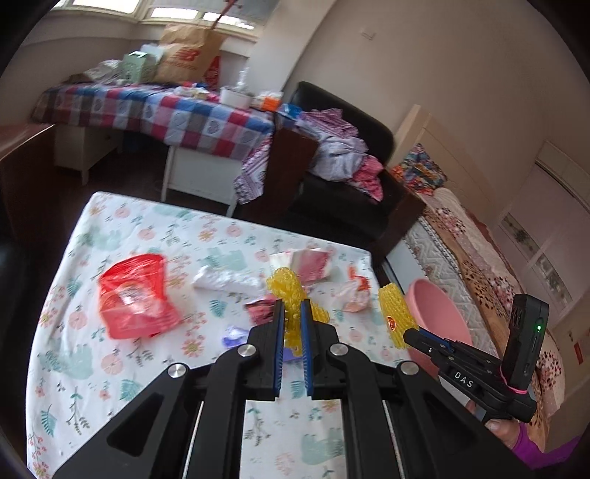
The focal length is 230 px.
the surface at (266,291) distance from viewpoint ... 27.9 cm
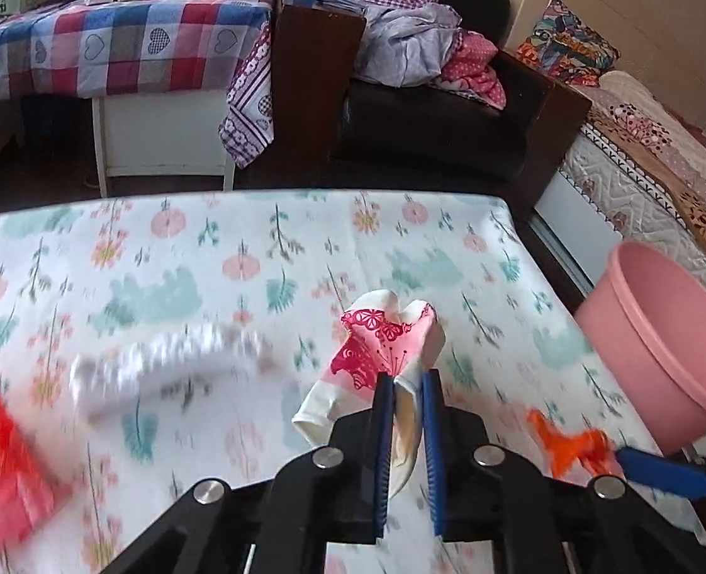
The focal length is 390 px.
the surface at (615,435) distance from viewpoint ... 19.9 cm
